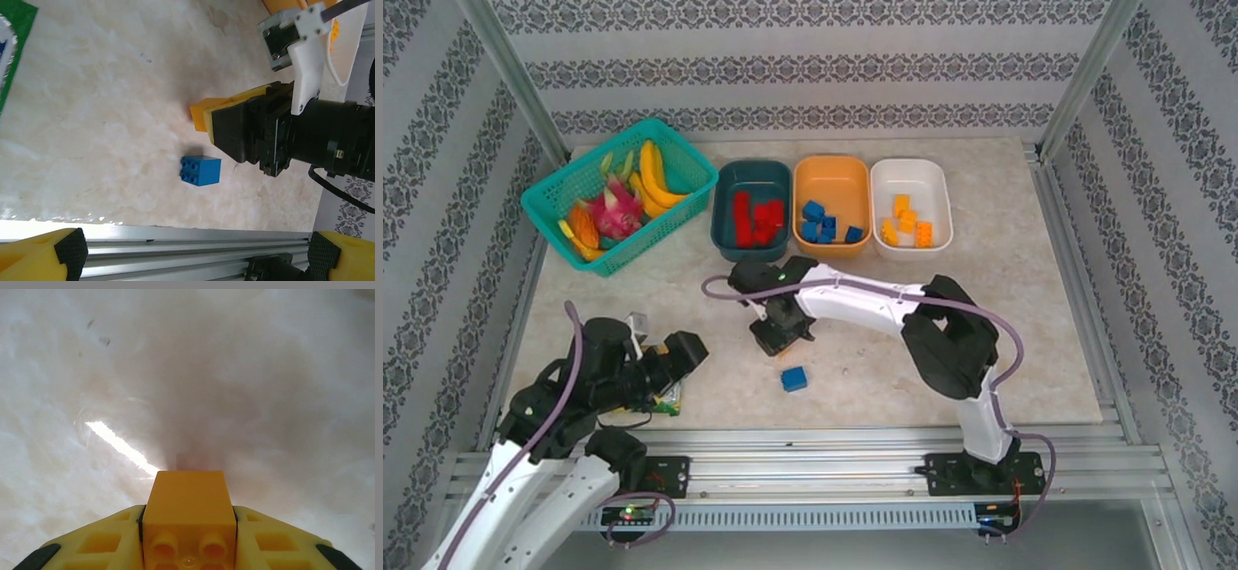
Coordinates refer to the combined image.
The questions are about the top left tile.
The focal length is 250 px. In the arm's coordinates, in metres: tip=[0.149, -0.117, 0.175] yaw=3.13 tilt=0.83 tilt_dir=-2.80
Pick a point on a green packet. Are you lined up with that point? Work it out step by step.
Green packet: at (12, 50)
Where the gripper would land, going straight down: (57, 164)
Error right in the image ~ -0.025 m
Error up in the image ~ 0.087 m
Image right, in the arm's axes = (cos(yaw), sin(yaw)) = (cos(3.13), sin(3.13)) = (-1.000, 0.012)
Image up, in the arm's axes = (-sin(yaw), cos(yaw)) = (-0.012, -1.000)
Move = error right * image right + error up * image up = -0.025 * (-1.000, 0.012) + 0.087 * (-0.012, -1.000) = (0.024, -0.087) m
Goal = tip + move = (0.149, -0.117) + (0.024, -0.087) = (0.173, -0.204) m
Distance to move = sqrt(0.024**2 + (-0.087)**2) = 0.090 m
Lined up (within 0.02 m)? 0.090 >= 0.02, so no
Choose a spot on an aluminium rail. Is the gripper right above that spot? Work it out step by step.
Aluminium rail: at (156, 249)
Where the gripper would land, going straight down: (57, 164)
Error right in the image ~ 0.105 m
Error up in the image ~ -0.132 m
Image right, in the arm's axes = (cos(yaw), sin(yaw)) = (cos(3.13), sin(3.13)) = (-1.000, 0.012)
Image up, in the arm's axes = (-sin(yaw), cos(yaw)) = (-0.012, -1.000)
Move = error right * image right + error up * image up = 0.105 * (-1.000, 0.012) + (-0.132) * (-0.012, -1.000) = (-0.103, 0.133) m
Goal = tip + move = (0.149, -0.117) + (-0.103, 0.133) = (0.046, 0.016) m
Distance to move = sqrt((-0.103)**2 + 0.133**2) = 0.168 m
Lined up (within 0.02 m)? 0.168 >= 0.02, so no
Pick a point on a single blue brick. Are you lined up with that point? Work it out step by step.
Single blue brick: at (201, 170)
Where the gripper would land, going straight down: (57, 164)
Error right in the image ~ 0.144 m
Error up in the image ~ -0.026 m
Image right, in the arm's axes = (cos(yaw), sin(yaw)) = (cos(3.13), sin(3.13)) = (-1.000, 0.012)
Image up, in the arm's axes = (-sin(yaw), cos(yaw)) = (-0.012, -1.000)
Move = error right * image right + error up * image up = 0.144 * (-1.000, 0.012) + (-0.026) * (-0.012, -1.000) = (-0.144, 0.028) m
Goal = tip + move = (0.149, -0.117) + (-0.144, 0.028) = (0.005, -0.089) m
Distance to move = sqrt((-0.144)**2 + 0.028**2) = 0.147 m
Lined up (within 0.02 m)? 0.147 >= 0.02, so no
